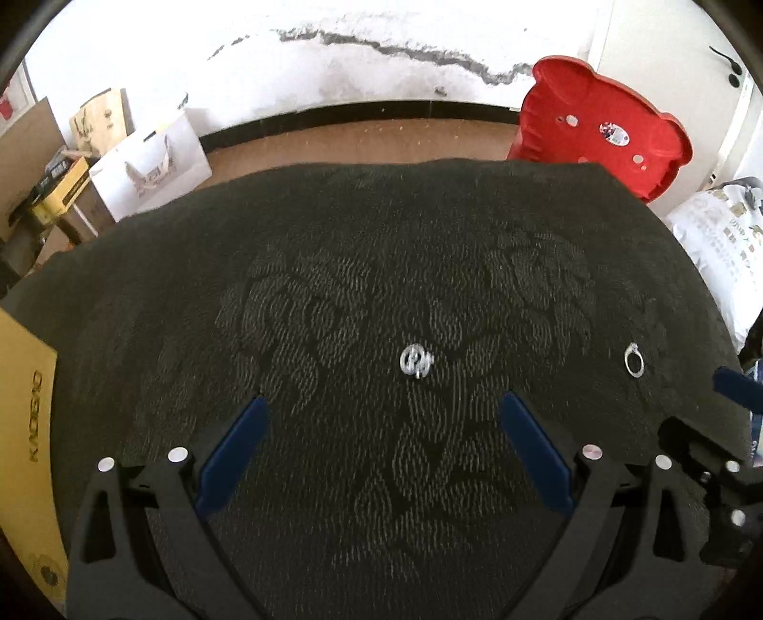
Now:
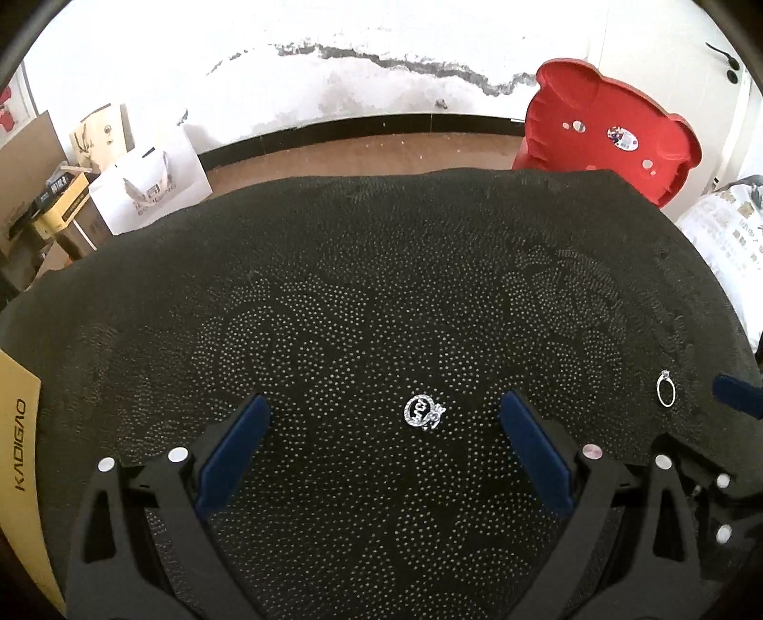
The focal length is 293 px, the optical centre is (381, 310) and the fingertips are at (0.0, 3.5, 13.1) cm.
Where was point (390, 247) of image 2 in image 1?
[389, 226]
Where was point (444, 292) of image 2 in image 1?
[435, 265]
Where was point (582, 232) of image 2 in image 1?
[562, 219]
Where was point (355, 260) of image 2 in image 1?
[359, 236]
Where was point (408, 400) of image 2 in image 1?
[404, 349]
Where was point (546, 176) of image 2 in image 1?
[534, 167]
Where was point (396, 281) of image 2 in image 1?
[394, 255]
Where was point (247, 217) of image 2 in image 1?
[259, 198]
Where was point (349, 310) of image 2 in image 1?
[355, 278]
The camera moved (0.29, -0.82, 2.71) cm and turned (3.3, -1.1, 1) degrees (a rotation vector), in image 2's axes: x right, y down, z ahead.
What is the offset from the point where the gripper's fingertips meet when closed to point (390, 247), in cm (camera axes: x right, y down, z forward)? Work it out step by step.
In image 1: (389, 226)
Lens distortion: small
With the camera's turn undone = (389, 226) rotated by (-3.3, 1.1, -1) degrees = (393, 244)
Parallax in x = 393 - 390 = 3 px, too small to triangulate
Estimated depth ≈ 16.3 cm
Right of the camera = (x - centre x) · depth / focal length = (390 - 381) · 16.3 / 293 = 0.5 cm
Down from the camera = (y - centre y) · depth / focal length = (247 - 310) · 16.3 / 293 = -3.5 cm
From the fingertips = (right, down, depth) - fingertips = (0.5, -3.5, 16.3) - (0.0, 3.5, 13.1) = (0.5, -7.0, 3.2) cm
Between the fingers? no
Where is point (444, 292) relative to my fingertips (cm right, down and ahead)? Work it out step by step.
In image 1: (435, 265)
Lens distortion: small
With the camera's turn undone = (435, 265) rotated by (-3.3, 1.1, -1) degrees = (440, 281)
Parallax in y = 281 - 292 = -11 px
Pixels from centre = 281 - 310 = -29 px
Depth = (focal length · move down - pixels from centre · move ahead) / parallax = (293 · (-0.82) - (-29) · 2.71) / (-11) = (-240.26 - (-78.59)) / (-11) = -161.67 / (-11) = 14.7 cm
Right of the camera = (x - centre x) · depth / focal length = (444 - 381) · 14.7 / 293 = 3.2 cm
Down from the camera = (y - centre y) · depth / focal length = (292 - 310) · 14.7 / 293 = -0.9 cm
From the fingertips = (right, down, depth) - fingertips = (3.2, -0.9, 14.7) - (0.0, 3.5, 13.1) = (3.2, -4.4, 1.6) cm
Between the fingers? no
